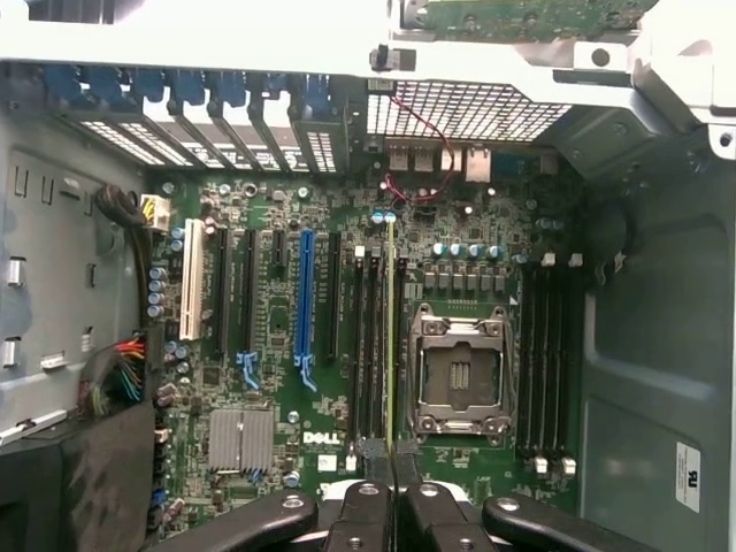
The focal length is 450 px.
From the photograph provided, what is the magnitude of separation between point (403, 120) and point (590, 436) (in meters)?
0.256

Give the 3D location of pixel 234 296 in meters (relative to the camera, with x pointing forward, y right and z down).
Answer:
(0.335, -0.098, 0.011)

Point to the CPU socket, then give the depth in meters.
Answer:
(460, 373), 0.334 meters

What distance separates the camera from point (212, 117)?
0.232 meters

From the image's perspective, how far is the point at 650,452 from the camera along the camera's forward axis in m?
0.258

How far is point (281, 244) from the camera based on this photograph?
331mm

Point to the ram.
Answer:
(391,334)

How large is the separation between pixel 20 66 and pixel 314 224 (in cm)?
18.7

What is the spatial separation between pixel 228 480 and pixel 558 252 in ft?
0.977

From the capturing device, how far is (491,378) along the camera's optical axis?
33.5 centimetres

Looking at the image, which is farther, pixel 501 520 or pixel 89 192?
pixel 89 192

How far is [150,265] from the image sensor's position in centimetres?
33.2

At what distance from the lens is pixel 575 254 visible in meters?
0.323

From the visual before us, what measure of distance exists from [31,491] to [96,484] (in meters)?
0.037

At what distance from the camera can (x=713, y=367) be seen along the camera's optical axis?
0.695 feet

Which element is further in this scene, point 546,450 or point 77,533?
point 546,450

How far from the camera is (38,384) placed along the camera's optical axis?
0.761 ft

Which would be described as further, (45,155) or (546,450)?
(546,450)

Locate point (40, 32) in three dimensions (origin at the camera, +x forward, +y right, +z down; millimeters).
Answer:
(186, -135, -103)
